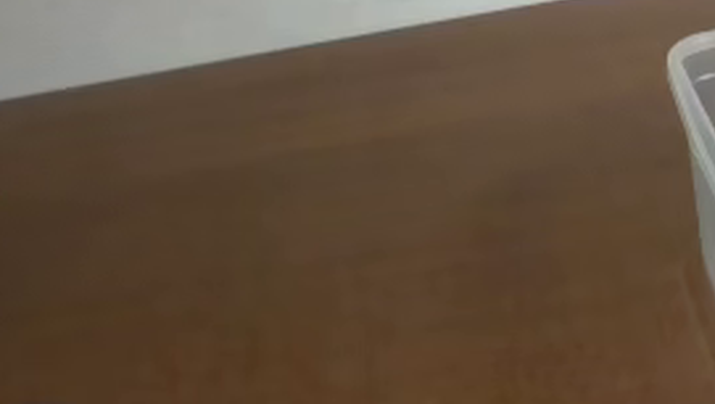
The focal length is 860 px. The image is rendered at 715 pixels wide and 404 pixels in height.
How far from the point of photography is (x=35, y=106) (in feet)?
2.17

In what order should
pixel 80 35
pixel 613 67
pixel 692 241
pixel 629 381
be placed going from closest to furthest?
1. pixel 629 381
2. pixel 692 241
3. pixel 613 67
4. pixel 80 35

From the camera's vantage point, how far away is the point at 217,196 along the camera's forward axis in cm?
49.4

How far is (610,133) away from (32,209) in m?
0.34

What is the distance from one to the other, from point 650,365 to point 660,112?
7.15 inches

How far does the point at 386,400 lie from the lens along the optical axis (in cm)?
33.6

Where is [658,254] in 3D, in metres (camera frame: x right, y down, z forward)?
(0.130, 0.023, 0.358)

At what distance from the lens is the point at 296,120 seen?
0.55 meters

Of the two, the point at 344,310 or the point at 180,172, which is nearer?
the point at 344,310

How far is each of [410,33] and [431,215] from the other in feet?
0.74

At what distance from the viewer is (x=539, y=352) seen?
333mm

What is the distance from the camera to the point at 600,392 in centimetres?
30.9

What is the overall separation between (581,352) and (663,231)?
0.256ft

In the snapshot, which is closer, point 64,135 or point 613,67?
point 613,67

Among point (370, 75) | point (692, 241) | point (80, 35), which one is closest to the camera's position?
point (692, 241)

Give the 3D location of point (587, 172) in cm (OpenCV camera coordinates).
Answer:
(11.5, -1.4, 41.8)

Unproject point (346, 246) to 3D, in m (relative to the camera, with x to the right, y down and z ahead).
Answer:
(-0.003, 0.021, 0.422)

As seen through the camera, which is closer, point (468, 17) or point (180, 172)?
point (180, 172)

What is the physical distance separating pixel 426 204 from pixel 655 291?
0.432 feet

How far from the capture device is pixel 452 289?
0.38 meters

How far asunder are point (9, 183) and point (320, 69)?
206 mm

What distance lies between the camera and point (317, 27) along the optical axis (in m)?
0.63

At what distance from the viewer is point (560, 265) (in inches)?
14.53
